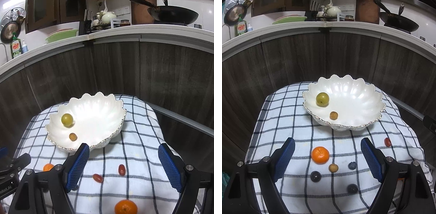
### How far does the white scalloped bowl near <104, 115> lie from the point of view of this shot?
The depth is 44.0 centimeters.

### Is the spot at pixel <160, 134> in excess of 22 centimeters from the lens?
Yes

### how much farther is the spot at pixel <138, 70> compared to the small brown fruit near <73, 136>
The spot at pixel <138, 70> is farther by 16.0 centimeters.

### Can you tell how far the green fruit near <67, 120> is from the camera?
The green fruit near <67, 120> sits about 39.4 centimeters away.

